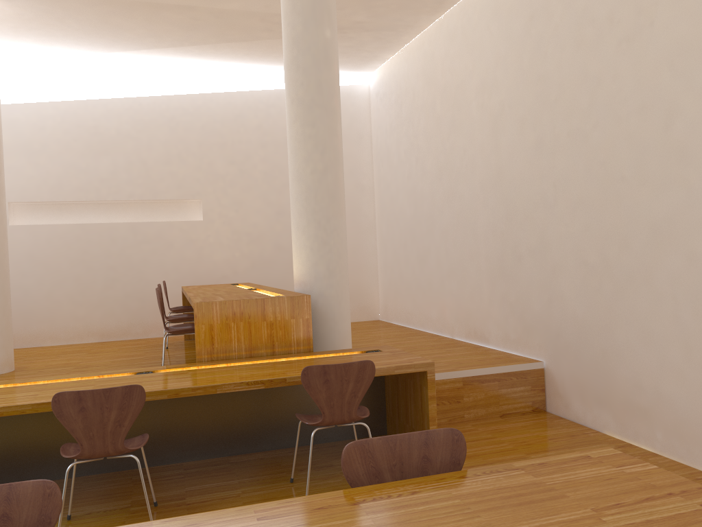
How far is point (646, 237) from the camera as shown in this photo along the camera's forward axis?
3.55 m

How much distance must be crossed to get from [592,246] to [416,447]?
269 centimetres

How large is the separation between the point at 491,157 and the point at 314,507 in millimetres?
4152

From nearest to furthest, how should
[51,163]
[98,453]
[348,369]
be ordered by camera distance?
[98,453] → [348,369] → [51,163]

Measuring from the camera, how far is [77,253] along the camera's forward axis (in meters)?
7.01

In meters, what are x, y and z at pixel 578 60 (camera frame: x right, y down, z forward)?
(1.52, -1.35, 4.04)

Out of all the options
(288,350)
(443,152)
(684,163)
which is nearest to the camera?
(684,163)

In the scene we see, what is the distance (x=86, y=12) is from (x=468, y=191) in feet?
12.9

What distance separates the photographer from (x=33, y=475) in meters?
3.53

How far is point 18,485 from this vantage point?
1526 millimetres

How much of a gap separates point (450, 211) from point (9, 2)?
4433mm

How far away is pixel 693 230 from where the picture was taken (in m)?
3.23

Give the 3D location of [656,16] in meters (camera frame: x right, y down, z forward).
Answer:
(1.71, -1.38, 3.40)

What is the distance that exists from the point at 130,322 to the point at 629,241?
18.3 ft

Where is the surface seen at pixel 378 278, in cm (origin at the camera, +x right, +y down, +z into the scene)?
(37, 20, 807)

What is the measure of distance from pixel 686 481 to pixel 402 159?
5.80 m

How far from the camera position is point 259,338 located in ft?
13.0

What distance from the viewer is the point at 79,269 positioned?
701 cm

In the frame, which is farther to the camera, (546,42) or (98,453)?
(546,42)

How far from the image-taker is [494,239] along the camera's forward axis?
17.0 ft

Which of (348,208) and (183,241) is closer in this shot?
(183,241)

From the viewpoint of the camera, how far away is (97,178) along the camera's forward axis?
7072 mm

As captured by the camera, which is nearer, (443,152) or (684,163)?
(684,163)
